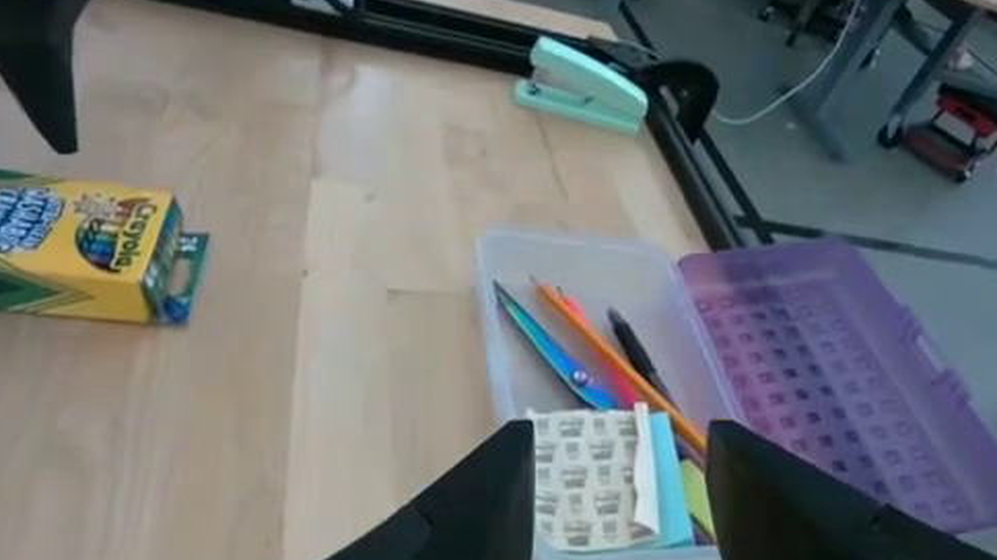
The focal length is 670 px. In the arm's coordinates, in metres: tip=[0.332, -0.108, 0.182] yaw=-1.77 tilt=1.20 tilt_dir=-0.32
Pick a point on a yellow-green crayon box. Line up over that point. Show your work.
Yellow-green crayon box: pixel (13, 241)
Going straight down, the gripper lands: below the picture
Offset right in the picture: about -0.217 m
Offset up in the picture: about 0.174 m
Picture right, in the arm's axes = (cos(yaw), sin(yaw)) = (cos(-1.77), sin(-1.77)) = (-0.198, -0.980)
Picture up, in the arm's axes = (-sin(yaw), cos(yaw)) = (0.980, -0.198)
Move = offset right * picture right + offset up * picture up = -0.217 * (-0.198, -0.980) + 0.174 * (0.980, -0.198) = (0.213, 0.178) m
Target = tip + move = (0.332, -0.108) + (0.213, 0.178) = (0.545, 0.070) m
Length of the move = sqrt(0.213^2 + 0.178^2) = 0.278 m
Lined up before moving (within 0.02 m)? 0.278 >= 0.02, so no
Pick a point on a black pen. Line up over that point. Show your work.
Black pen: pixel (627, 338)
Going straight down, the gripper lands: below the picture
Offset right in the picture: about 0.087 m
Offset up in the picture: about 0.224 m
Picture right, in the arm's axes = (cos(yaw), sin(yaw)) = (cos(-1.77), sin(-1.77)) = (-0.198, -0.980)
Picture up, in the arm's axes = (-sin(yaw), cos(yaw)) = (0.980, -0.198)
Move = offset right * picture right + offset up * picture up = 0.087 * (-0.198, -0.980) + 0.224 * (0.980, -0.198) = (0.202, -0.130) m
Target = tip + move = (0.332, -0.108) + (0.202, -0.130) = (0.534, -0.238) m
Length of the move = sqrt(0.202^2 + (-0.130)^2) = 0.240 m
Lined up before moving (within 0.02 m)? 0.240 >= 0.02, so no
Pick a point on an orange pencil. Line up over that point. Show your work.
Orange pencil: pixel (548, 295)
Going straight down, the gripper lands: below the picture
Offset right in the picture: about 0.037 m
Offset up in the picture: about 0.245 m
Picture right, in the arm's axes = (cos(yaw), sin(yaw)) = (cos(-1.77), sin(-1.77)) = (-0.198, -0.980)
Picture up, in the arm's axes = (-sin(yaw), cos(yaw)) = (0.980, -0.198)
Move = offset right * picture right + offset up * picture up = 0.037 * (-0.198, -0.980) + 0.245 * (0.980, -0.198) = (0.233, -0.085) m
Target = tip + move = (0.332, -0.108) + (0.233, -0.085) = (0.565, -0.193) m
Length of the move = sqrt(0.233^2 + (-0.085)^2) = 0.248 m
Lined up before moving (within 0.02 m)? 0.248 >= 0.02, so no
